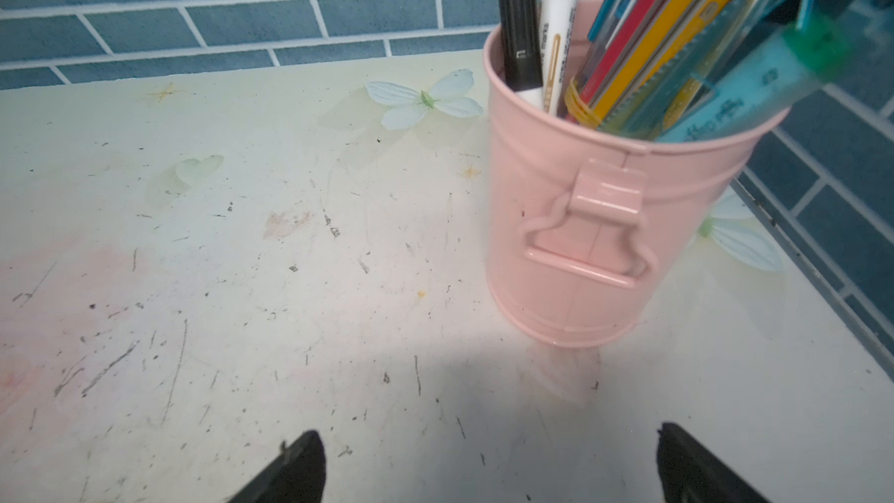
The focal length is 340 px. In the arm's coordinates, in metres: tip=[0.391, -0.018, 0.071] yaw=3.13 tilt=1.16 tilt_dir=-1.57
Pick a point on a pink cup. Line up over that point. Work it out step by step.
Pink cup: pixel (577, 229)
Where the gripper would land: (486, 478)
Gap right in the picture ≈ 0.031 m
Gap up in the picture ≈ 0.054 m
Picture right, in the arm's axes = (cos(yaw), sin(yaw)) = (cos(3.13), sin(3.13)) = (-1.000, 0.012)
Picture up, in the arm's axes = (-sin(yaw), cos(yaw)) = (-0.012, -1.000)
Move = gap right · picture right + gap up · picture up = 0.031 · (-1.000, 0.012) + 0.054 · (-0.012, -1.000) = (-0.032, -0.054) m
New position = tip + move = (0.391, -0.018) + (-0.032, -0.054) = (0.359, -0.072) m
Distance to move = √((-0.032)² + (-0.054)²) = 0.063 m
Lined up before moving (within 0.02 m)? 0.063 ≥ 0.02, so no
